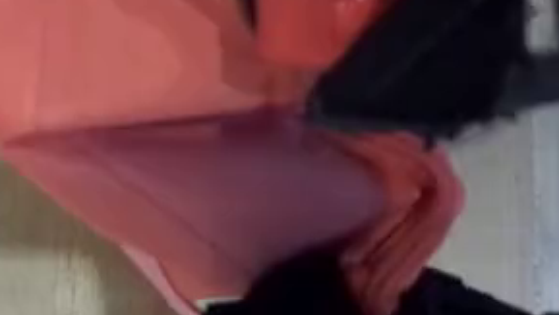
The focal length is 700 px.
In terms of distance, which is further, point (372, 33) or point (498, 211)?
point (498, 211)

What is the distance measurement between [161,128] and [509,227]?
18.4 centimetres

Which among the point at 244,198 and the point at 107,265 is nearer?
the point at 244,198

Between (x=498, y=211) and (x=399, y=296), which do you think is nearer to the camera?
(x=399, y=296)

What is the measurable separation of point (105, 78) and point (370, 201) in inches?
2.41

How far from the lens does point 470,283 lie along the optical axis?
0.278m

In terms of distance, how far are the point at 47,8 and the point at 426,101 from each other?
7.4 cm

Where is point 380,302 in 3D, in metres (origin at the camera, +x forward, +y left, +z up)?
(0.154, -0.021, -0.031)

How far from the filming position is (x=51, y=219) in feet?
0.785

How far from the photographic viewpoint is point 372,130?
12.3cm

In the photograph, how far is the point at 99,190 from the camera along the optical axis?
5.98 inches

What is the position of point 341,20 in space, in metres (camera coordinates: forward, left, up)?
(0.117, -0.009, 0.022)

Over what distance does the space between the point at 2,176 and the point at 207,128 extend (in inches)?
4.94

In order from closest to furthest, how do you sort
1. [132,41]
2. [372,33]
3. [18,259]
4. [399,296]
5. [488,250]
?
[372,33]
[132,41]
[399,296]
[18,259]
[488,250]

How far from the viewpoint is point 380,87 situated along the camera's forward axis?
0.381 ft

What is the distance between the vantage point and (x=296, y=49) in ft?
0.394

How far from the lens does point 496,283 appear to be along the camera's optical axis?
11.05 inches

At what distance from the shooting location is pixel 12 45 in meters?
0.140

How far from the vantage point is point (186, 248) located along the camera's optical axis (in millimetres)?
159

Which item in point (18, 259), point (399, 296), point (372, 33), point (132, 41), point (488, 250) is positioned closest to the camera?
point (372, 33)

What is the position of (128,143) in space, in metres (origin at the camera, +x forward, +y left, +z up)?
(0.144, 0.031, 0.003)

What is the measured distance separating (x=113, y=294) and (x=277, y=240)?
0.348 feet

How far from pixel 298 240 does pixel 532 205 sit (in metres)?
0.161
